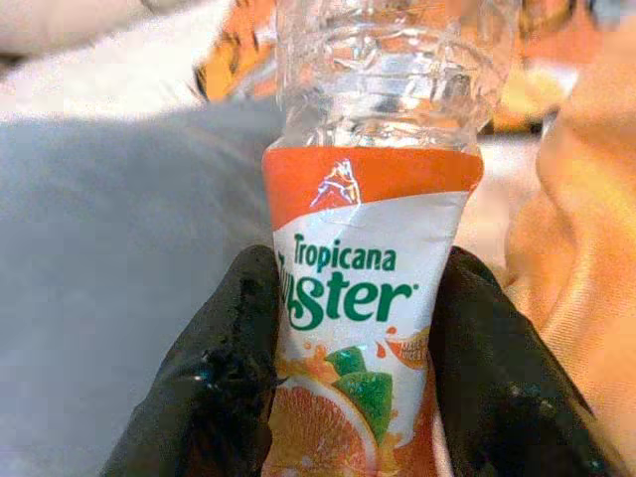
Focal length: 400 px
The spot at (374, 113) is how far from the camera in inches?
3.0 inches
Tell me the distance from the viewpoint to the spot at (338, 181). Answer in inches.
2.8 inches
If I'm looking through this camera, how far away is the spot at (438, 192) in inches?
2.8 inches
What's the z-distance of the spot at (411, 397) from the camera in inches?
3.0 inches
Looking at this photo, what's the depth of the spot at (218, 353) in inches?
2.5 inches
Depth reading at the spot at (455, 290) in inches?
3.0 inches
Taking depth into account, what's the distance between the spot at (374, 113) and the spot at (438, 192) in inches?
0.8 inches
